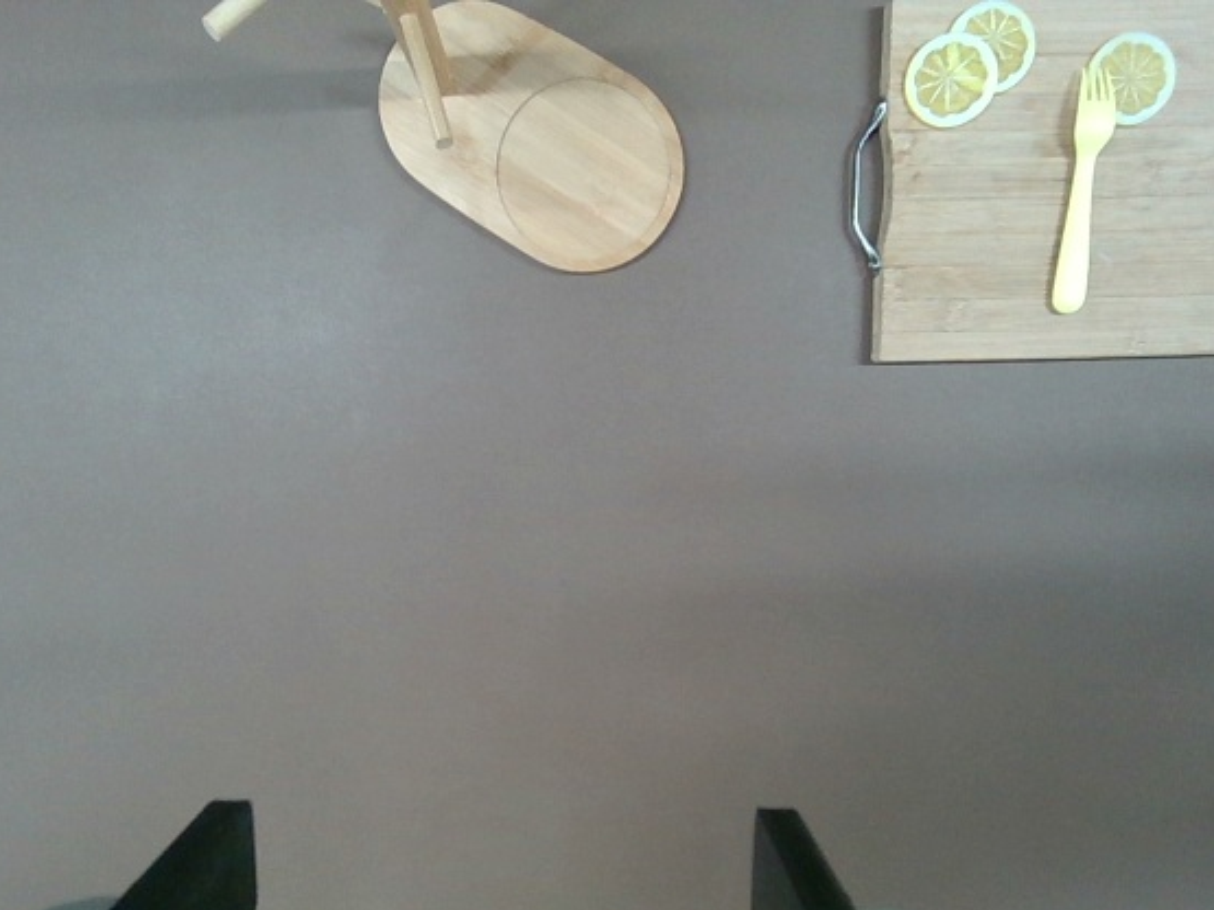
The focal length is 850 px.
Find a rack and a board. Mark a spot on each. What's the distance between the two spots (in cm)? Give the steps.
Rack: pixel (554, 156), depth ≈ 57.8 cm
Board: pixel (991, 263), depth ≈ 58.8 cm
Gap across the image ≈ 31.3 cm
Depth gap = 58.8 - 57.8 = 1.0 cm
Distance = sqrt(gap across the image^2 + depth gap^2) = sqrt(31.3^2 + 1.0^2) = 31.3 cm
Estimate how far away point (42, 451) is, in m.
0.62
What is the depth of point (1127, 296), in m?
0.59
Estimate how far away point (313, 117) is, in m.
0.58
